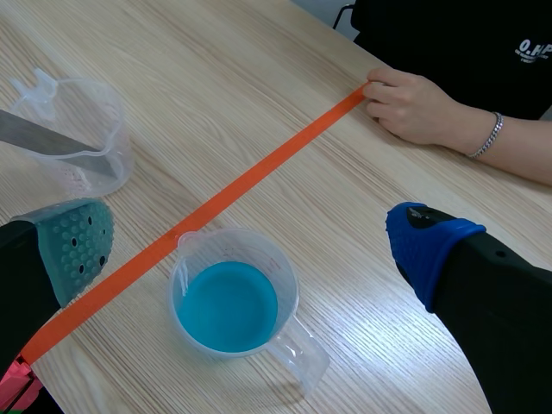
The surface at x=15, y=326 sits 0.08 meters from the camera.
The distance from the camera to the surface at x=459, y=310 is 0.08 meters.
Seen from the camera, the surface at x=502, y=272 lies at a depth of 0.07 meters.
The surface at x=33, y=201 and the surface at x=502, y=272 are 0.40 meters apart.
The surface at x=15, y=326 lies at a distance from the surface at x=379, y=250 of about 0.35 meters.
